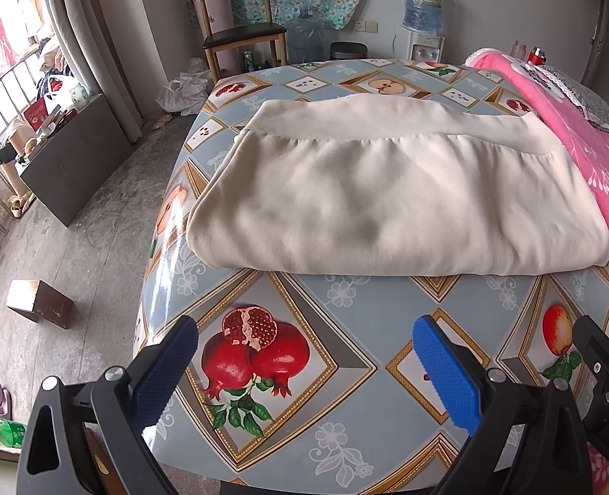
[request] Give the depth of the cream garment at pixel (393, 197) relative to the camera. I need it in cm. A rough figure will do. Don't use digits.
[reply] twenty-two centimetres
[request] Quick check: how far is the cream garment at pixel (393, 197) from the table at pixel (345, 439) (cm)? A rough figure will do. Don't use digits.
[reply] twenty centimetres
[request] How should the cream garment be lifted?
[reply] Grip the fabric gently and lift it slowly so it keeps its folds.
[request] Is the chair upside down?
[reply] No, it's upright.
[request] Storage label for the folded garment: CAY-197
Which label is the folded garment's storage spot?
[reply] CAY-197
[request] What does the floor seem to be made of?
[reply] Concrete or stone tile
